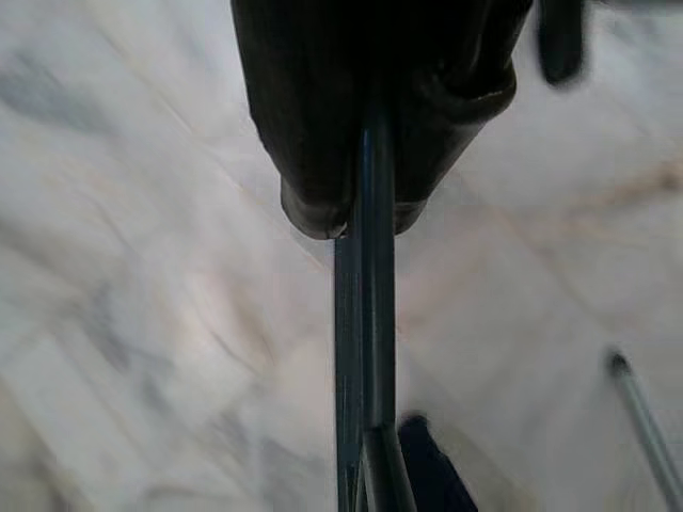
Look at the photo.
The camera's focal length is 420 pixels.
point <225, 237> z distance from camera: 644 mm
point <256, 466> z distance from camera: 703 mm
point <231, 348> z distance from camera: 671 mm
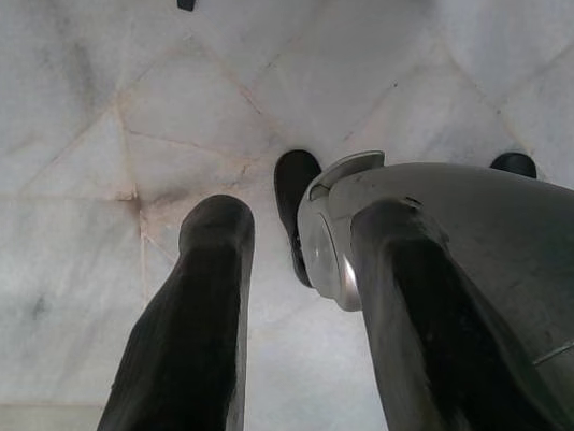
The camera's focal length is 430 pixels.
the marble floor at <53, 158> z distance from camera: 576 mm
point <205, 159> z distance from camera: 588 mm
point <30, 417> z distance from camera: 632 mm
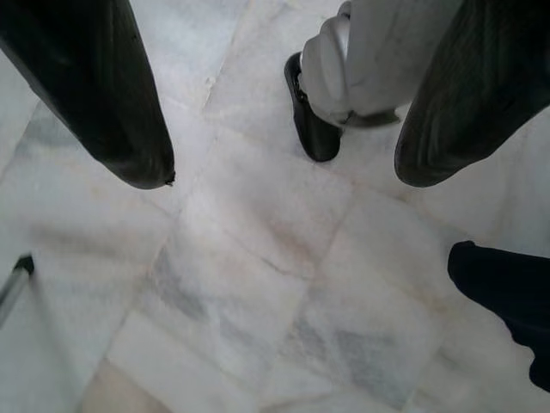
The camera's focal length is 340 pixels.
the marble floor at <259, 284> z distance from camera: 637 mm
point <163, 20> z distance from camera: 605 mm
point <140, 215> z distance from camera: 633 mm
